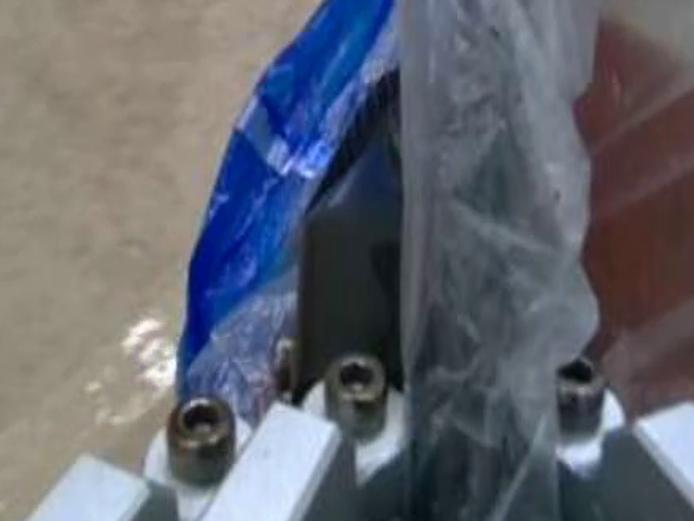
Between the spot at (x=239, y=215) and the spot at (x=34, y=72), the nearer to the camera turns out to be the spot at (x=239, y=215).
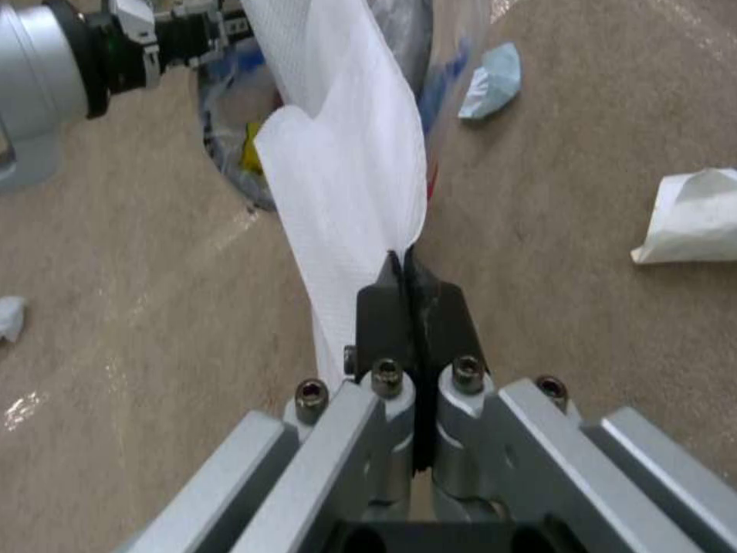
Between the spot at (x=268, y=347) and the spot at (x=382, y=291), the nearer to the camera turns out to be the spot at (x=382, y=291).
